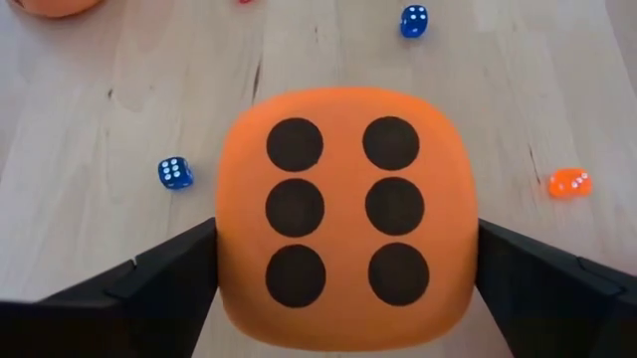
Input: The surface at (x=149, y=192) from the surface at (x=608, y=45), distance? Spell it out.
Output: thirty centimetres
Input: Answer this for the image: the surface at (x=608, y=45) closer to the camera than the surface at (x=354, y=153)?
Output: nope
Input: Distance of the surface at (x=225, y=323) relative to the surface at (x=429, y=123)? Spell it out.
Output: thirteen centimetres
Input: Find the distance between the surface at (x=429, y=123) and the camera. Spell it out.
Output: ten centimetres
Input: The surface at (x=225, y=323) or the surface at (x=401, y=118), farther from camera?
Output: the surface at (x=225, y=323)
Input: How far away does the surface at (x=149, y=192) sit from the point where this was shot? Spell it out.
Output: eighteen centimetres
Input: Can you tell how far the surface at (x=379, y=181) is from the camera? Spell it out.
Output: nine centimetres
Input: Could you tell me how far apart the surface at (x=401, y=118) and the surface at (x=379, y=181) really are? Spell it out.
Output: two centimetres
